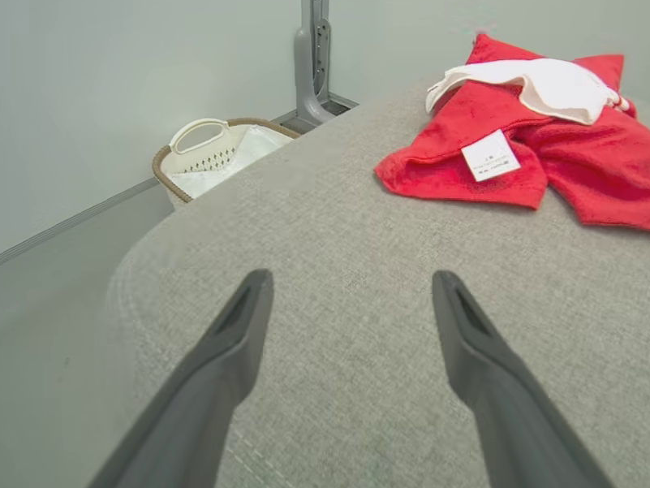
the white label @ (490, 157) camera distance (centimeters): 23.7
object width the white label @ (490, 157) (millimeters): 26
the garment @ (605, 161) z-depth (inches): 9.1
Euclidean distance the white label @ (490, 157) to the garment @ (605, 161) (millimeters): 68
